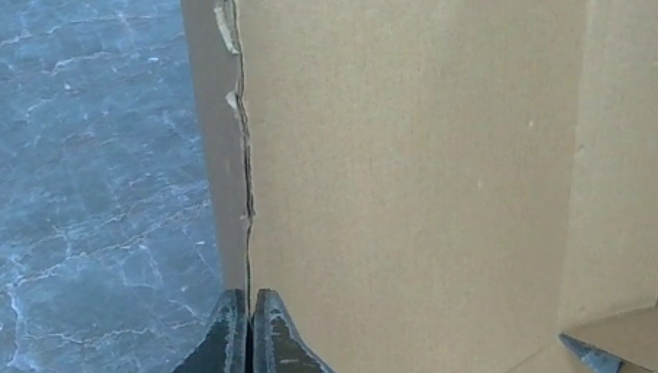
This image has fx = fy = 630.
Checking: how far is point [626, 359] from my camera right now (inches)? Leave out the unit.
10.8
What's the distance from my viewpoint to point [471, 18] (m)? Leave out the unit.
0.209
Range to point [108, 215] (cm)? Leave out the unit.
32.7
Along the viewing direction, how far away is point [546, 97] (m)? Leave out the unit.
0.238
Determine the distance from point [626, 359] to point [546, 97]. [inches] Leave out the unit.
4.7
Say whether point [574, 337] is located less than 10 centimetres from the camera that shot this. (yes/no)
No.
